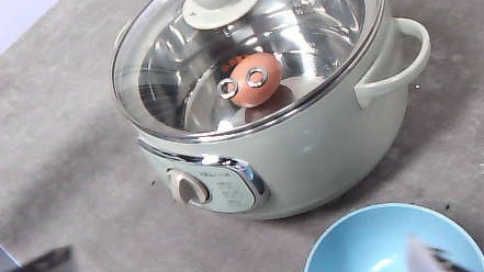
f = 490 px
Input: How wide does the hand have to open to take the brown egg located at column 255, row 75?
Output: 4.4 centimeters
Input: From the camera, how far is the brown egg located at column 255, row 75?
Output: 44.3 centimeters
